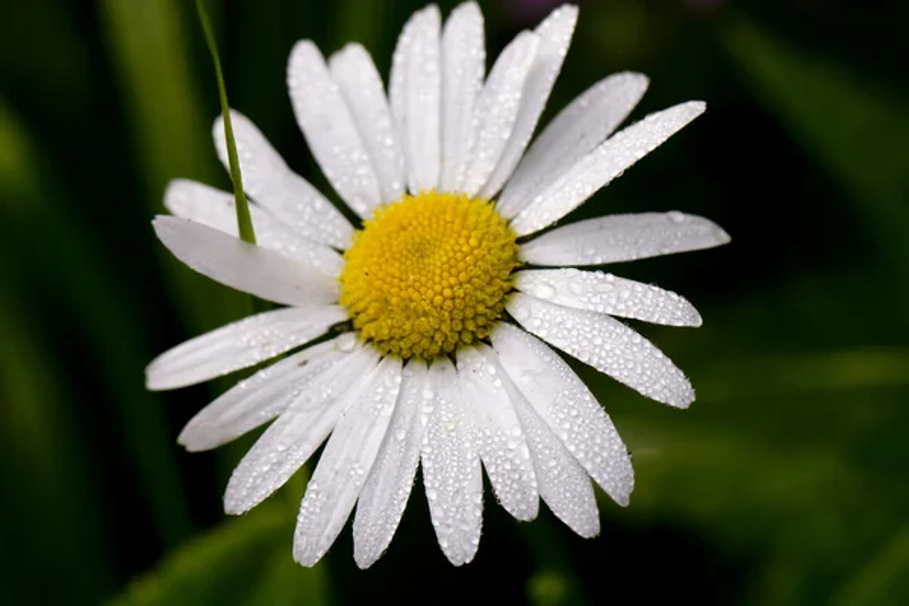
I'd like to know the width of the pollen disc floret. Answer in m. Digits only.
0.016
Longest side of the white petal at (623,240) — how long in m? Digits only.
0.016
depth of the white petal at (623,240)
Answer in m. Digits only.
0.132
